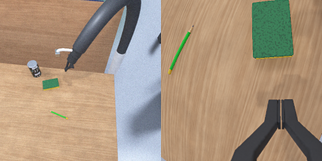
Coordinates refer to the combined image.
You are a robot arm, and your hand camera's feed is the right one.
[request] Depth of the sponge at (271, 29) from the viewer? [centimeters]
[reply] roughly 22.5 cm
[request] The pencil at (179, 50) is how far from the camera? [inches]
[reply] roughly 12.3 in
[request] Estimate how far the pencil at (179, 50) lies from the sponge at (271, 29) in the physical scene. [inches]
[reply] roughly 8.7 in
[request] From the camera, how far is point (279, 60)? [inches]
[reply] roughly 9.7 in
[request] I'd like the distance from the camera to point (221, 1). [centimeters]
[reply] roughly 28.2 cm
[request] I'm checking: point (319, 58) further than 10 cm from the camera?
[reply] yes
